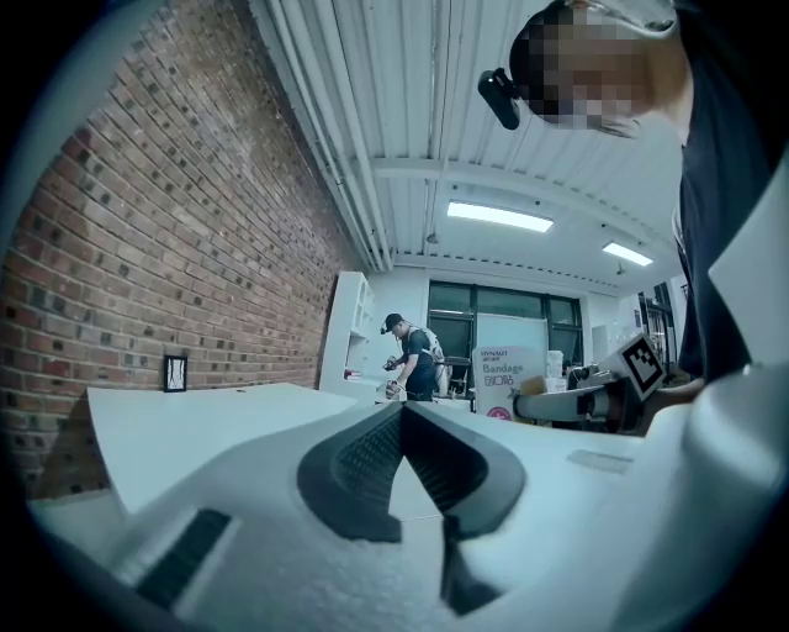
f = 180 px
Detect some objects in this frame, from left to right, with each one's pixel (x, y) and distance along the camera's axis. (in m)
- white shelf unit: [350, 328]; 1.857 m
- fluorescent ceiling light: [493, 215]; 1.641 m

